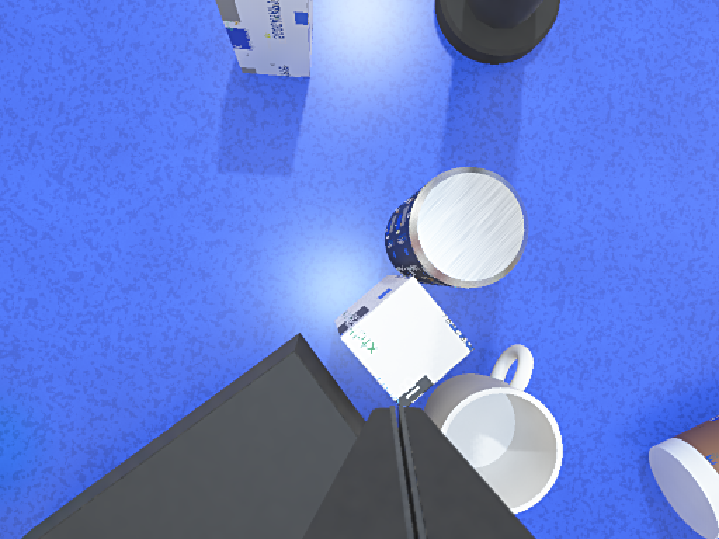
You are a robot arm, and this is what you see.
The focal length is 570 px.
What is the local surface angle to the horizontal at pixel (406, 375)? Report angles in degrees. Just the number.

0

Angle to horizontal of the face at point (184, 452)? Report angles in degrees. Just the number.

0

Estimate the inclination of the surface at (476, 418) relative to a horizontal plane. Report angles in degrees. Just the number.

0

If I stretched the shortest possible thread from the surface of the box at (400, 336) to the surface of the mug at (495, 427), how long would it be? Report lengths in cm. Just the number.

3

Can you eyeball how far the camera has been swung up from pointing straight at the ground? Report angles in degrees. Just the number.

4

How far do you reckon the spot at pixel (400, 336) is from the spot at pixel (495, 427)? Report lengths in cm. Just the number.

16

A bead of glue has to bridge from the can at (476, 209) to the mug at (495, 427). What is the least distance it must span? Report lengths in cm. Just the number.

6

